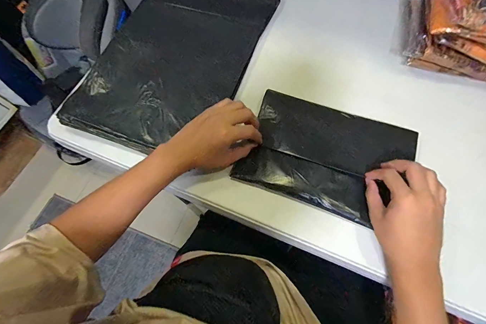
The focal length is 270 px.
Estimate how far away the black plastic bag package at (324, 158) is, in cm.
45.5
